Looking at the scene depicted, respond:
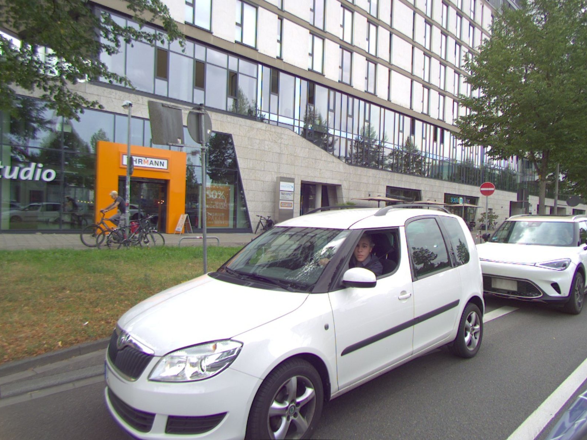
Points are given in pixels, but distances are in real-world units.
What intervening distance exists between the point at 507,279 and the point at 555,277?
0.66 m

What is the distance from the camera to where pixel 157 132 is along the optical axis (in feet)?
17.0

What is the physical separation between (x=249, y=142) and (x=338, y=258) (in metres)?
18.2

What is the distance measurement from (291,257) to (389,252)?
1156mm

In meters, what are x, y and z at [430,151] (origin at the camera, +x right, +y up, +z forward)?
(12.99, 6.29, 34.35)

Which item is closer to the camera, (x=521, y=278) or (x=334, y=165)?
(x=521, y=278)

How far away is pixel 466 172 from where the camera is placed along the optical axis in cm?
3977

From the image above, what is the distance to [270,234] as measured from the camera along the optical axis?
151 inches

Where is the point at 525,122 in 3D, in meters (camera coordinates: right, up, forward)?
(9.23, 3.73, 14.33)

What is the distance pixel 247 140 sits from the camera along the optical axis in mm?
21328

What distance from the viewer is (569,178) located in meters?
24.5

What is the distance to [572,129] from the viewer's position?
45.3 ft

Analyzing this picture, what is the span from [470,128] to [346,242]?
18366 millimetres

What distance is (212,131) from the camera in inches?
252

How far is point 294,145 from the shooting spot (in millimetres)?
23613

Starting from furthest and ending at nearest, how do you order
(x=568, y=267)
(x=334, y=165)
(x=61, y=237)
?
1. (x=334, y=165)
2. (x=61, y=237)
3. (x=568, y=267)

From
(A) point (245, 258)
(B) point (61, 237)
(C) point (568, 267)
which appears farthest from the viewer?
(B) point (61, 237)

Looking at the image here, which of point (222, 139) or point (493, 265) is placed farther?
point (222, 139)

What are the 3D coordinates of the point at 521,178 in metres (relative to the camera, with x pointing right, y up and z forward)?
(35.46, 6.27, 56.11)

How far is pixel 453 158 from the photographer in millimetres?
37662

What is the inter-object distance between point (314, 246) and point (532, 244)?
4.63 metres

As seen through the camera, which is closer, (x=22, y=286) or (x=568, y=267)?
(x=568, y=267)

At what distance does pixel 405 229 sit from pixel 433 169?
3457 cm
